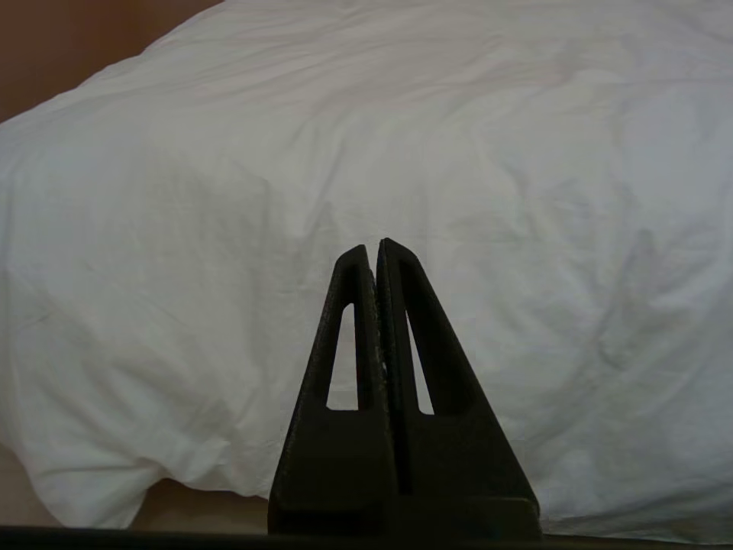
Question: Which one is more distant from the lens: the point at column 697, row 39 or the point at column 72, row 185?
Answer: The point at column 697, row 39

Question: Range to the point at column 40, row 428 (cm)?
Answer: 50.6 cm

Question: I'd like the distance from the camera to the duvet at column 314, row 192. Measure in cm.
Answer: 47.0 cm

